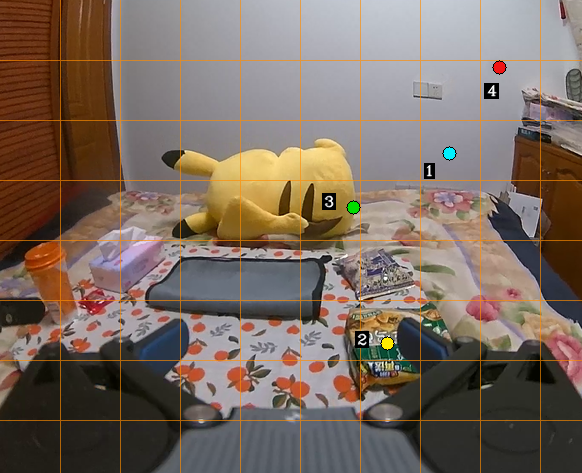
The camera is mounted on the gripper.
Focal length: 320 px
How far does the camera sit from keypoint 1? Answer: ~1.63 meters.
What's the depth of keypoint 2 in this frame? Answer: ~0.36 meters.
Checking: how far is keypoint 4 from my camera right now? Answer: ~1.36 meters.
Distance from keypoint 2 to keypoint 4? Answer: ~1.86 meters.
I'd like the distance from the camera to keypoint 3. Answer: ~0.78 meters.
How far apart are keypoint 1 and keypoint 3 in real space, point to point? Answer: ~1.22 meters.
